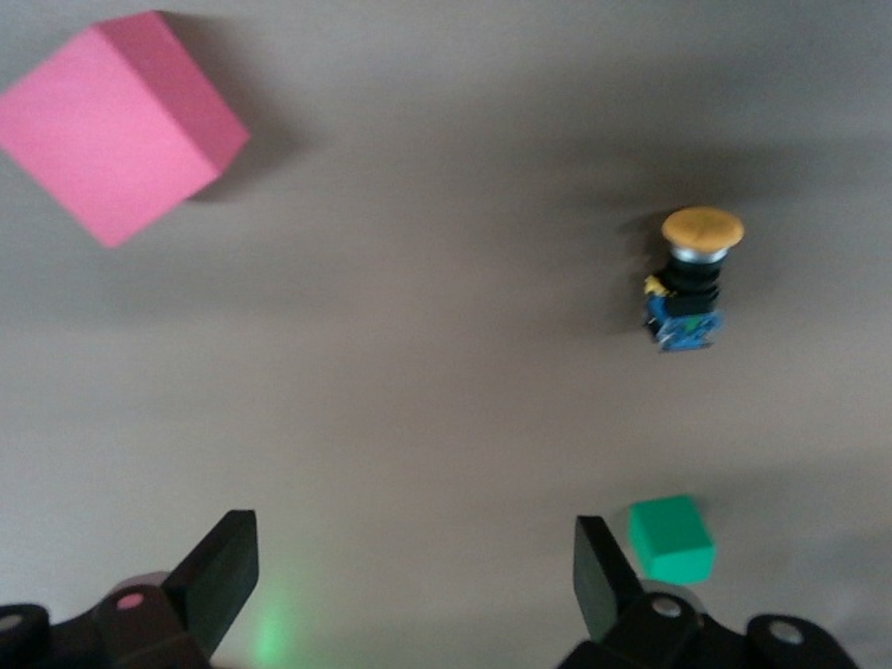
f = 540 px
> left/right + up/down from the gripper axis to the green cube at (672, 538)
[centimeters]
18.5cm to the right, 11.6cm down.
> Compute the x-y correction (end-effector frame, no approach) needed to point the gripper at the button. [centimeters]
14.3cm to the right, 8.4cm up.
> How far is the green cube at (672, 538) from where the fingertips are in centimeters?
33.2cm.
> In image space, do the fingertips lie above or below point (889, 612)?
Above.
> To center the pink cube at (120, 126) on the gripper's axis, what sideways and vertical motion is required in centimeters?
11.0cm to the left, 13.7cm up.
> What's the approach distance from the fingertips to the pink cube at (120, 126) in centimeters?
4.2cm.
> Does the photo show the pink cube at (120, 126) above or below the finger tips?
Above.
